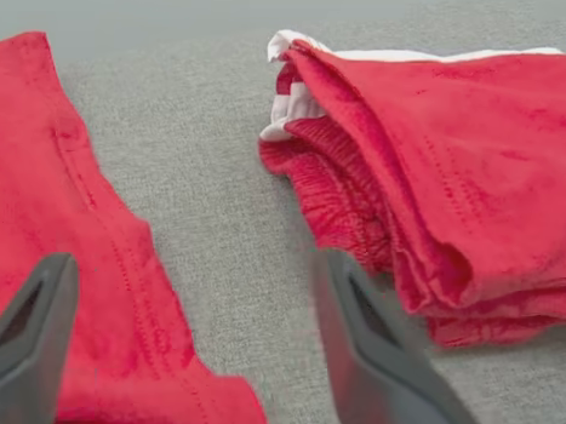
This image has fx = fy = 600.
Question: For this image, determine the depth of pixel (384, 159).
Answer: ~7.7 in

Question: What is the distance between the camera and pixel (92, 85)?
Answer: ~13.1 in

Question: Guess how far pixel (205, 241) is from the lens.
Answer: ~9.4 in

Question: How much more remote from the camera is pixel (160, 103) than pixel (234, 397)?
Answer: ~5.4 in

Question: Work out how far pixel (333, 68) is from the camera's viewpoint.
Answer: ~8.9 in

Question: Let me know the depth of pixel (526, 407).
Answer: ~7.8 in

